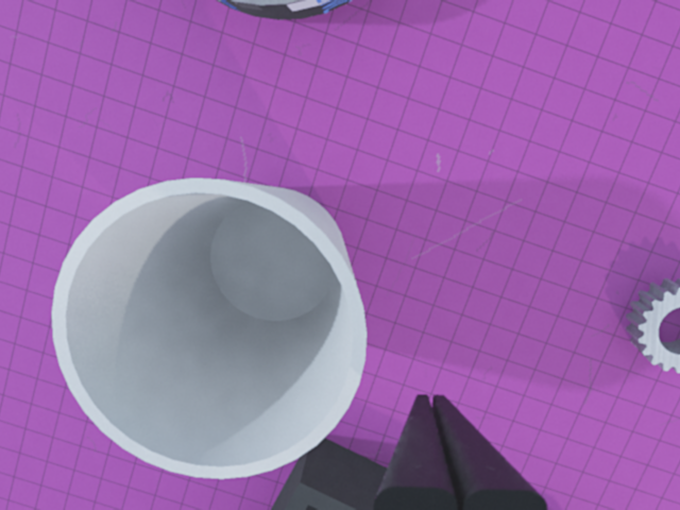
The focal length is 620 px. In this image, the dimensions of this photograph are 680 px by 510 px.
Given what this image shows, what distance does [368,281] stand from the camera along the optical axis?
0.216m

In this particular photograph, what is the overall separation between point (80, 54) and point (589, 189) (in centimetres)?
17.4

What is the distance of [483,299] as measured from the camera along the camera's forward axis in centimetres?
21.4

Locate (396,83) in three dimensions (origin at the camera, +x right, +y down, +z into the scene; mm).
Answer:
(19, -56, 201)

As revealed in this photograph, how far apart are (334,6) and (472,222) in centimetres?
8.2

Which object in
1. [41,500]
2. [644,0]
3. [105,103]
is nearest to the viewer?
[644,0]

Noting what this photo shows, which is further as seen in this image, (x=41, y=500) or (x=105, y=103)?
(x=41, y=500)

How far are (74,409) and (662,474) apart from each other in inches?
8.61

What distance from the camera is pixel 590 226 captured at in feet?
0.675

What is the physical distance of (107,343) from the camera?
0.157 metres

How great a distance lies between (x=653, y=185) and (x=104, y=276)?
0.170 m

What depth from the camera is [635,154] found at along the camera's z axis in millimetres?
199

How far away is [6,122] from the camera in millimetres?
215

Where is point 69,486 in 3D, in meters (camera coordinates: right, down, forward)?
(-0.103, 0.088, 0.244)

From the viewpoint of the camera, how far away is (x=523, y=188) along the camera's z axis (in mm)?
205

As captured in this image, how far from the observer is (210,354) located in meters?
0.189

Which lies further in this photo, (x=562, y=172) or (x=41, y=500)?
(x=41, y=500)
